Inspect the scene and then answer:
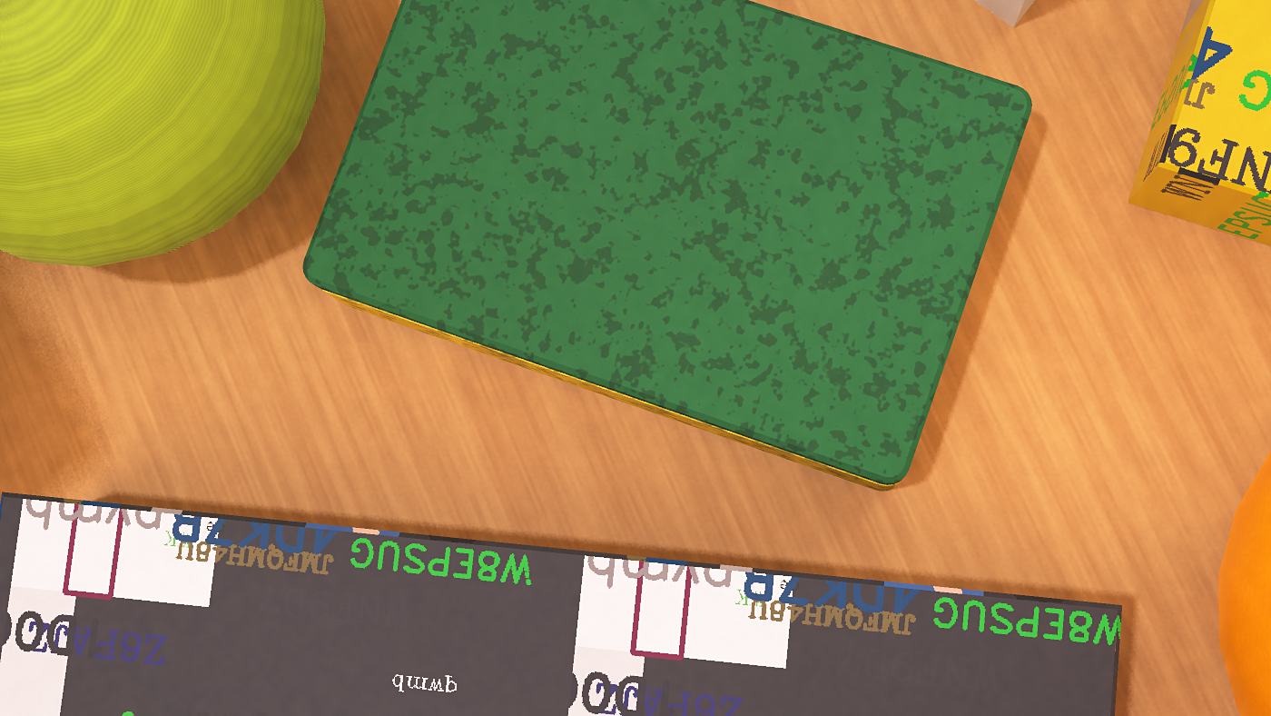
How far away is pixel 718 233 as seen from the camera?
1.044 feet

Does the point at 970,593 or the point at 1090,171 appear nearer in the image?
the point at 970,593

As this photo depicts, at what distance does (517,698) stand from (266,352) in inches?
3.60

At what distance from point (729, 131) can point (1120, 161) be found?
7.6 centimetres

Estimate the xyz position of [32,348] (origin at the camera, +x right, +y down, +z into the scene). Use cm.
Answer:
(-11.6, -0.2, 35.4)

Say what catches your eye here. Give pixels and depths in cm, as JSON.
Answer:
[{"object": "sponge", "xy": [678, 211], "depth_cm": 31.9}]

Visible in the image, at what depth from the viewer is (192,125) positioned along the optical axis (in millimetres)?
294

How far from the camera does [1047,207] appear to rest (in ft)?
1.12

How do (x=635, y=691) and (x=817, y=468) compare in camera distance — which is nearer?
(x=635, y=691)

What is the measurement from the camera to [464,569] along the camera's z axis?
0.992 ft

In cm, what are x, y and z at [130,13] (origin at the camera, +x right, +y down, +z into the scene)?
(-7.8, -5.3, 28.4)

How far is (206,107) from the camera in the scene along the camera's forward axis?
29.5 centimetres

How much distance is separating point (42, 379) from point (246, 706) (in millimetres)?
88

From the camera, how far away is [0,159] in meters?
0.29

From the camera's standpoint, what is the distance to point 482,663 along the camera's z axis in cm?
30.0

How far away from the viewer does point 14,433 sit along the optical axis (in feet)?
1.15

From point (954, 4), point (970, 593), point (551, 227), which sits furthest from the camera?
point (954, 4)

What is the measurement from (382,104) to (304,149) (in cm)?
3.4
